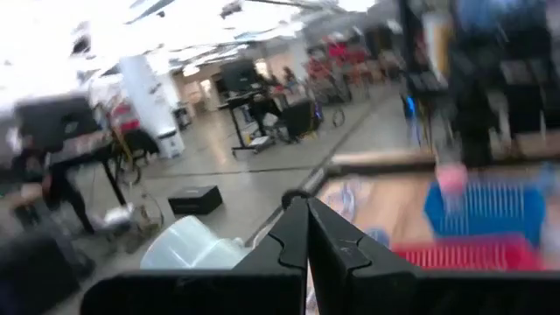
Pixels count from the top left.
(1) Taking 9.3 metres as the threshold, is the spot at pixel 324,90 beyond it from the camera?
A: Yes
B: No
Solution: B: No
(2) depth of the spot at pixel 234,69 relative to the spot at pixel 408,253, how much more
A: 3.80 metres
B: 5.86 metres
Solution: A: 3.80 metres
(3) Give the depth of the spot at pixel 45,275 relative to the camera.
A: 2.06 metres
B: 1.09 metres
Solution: A: 2.06 metres
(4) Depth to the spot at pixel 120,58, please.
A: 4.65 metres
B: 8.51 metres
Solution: A: 4.65 metres
